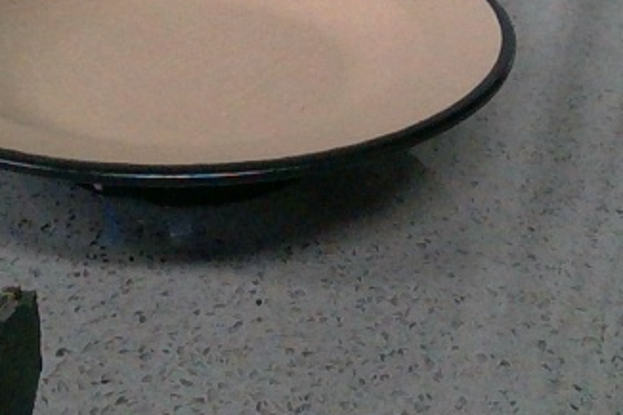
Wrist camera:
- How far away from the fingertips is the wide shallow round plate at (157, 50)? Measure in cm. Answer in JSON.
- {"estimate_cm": 22.2}
